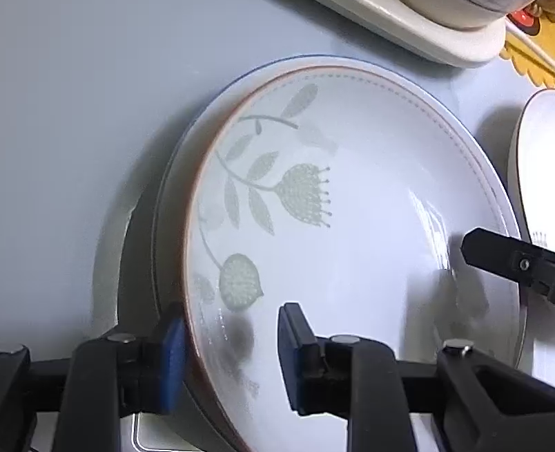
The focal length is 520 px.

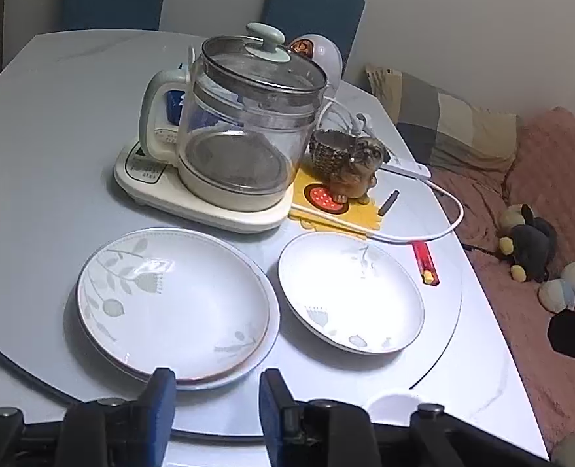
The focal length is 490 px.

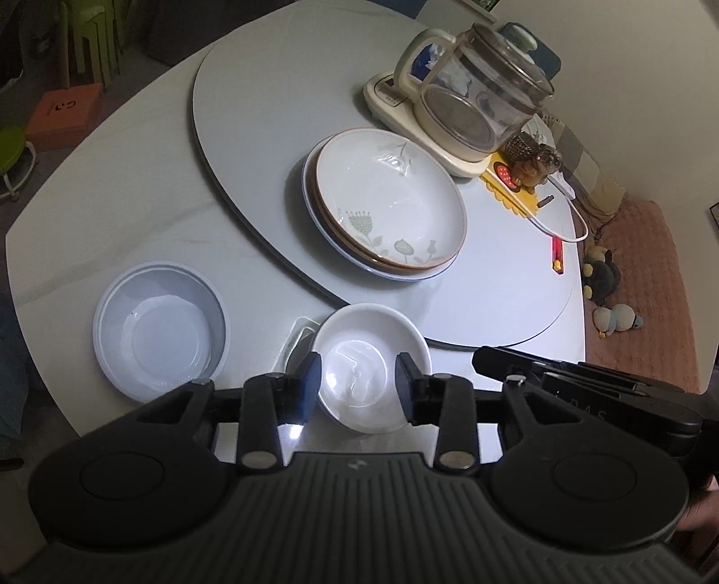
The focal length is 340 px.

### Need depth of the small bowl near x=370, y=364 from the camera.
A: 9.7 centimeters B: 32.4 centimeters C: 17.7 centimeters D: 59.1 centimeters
B

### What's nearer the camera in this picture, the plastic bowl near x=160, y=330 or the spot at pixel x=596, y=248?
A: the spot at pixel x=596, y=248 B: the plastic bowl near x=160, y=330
B

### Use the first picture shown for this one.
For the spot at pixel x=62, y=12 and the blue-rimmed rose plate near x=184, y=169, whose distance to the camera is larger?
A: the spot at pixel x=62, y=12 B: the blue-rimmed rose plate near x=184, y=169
A

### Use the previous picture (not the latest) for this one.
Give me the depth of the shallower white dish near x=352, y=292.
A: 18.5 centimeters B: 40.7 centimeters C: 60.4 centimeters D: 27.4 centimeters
C

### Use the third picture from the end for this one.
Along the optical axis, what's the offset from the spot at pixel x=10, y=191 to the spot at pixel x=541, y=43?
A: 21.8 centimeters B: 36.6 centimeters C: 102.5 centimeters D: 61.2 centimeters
A

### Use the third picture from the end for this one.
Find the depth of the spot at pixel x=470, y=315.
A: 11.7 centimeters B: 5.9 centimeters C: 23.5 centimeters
C

